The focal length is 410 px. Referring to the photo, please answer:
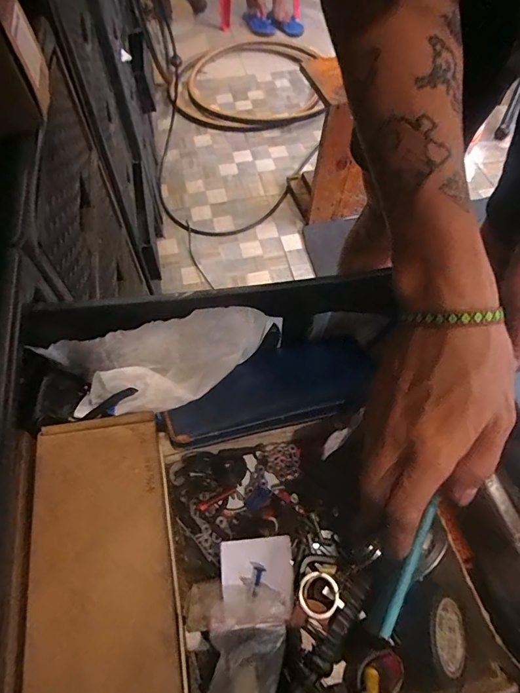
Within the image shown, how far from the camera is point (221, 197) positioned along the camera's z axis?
1481 mm

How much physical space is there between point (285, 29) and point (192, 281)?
1727 millimetres

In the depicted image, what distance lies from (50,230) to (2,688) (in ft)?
1.032

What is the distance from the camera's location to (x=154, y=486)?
0.279m

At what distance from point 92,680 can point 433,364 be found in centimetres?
25.8

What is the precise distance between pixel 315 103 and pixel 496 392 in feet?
6.137

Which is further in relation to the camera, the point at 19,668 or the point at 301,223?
the point at 301,223

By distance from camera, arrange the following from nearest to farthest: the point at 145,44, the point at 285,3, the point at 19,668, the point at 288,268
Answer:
1. the point at 19,668
2. the point at 288,268
3. the point at 145,44
4. the point at 285,3

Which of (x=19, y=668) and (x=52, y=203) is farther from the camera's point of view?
(x=52, y=203)

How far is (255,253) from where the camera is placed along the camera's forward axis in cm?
134.4

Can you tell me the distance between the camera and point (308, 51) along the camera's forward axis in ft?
6.933

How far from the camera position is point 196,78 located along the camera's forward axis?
189.8 cm

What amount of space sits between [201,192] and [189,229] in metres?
0.204

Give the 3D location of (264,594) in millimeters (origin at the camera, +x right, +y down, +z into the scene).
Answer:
(3, 176, 292)

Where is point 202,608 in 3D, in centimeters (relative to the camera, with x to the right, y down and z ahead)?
(-4.3, 19.2, 30.2)

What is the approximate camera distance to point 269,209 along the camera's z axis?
1452mm

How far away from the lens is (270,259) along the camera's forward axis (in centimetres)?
132.8

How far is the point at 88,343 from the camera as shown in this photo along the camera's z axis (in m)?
0.307

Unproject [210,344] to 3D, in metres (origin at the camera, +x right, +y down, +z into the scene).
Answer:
(-0.040, -0.002, 0.335)

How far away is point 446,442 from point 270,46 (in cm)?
243.9

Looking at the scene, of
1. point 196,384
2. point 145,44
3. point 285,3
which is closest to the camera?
point 196,384

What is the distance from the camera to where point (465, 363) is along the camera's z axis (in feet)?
0.788

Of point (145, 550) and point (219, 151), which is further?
point (219, 151)
